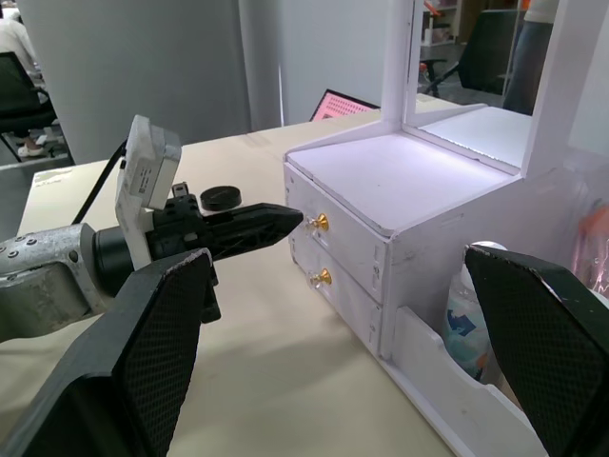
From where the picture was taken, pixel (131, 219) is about 0.212 m away.
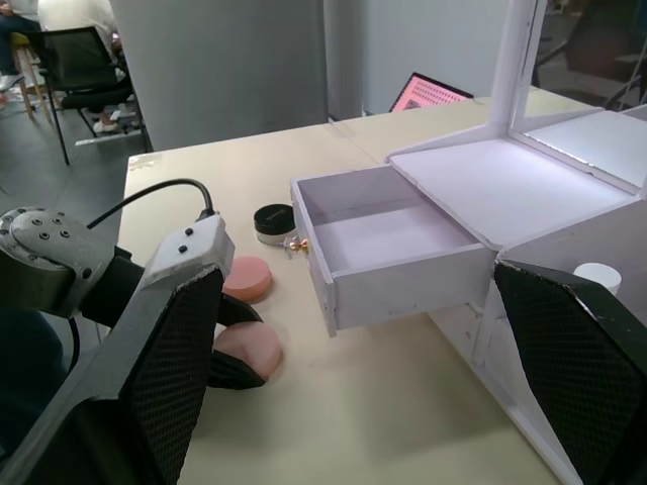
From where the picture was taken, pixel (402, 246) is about 0.314 m away.
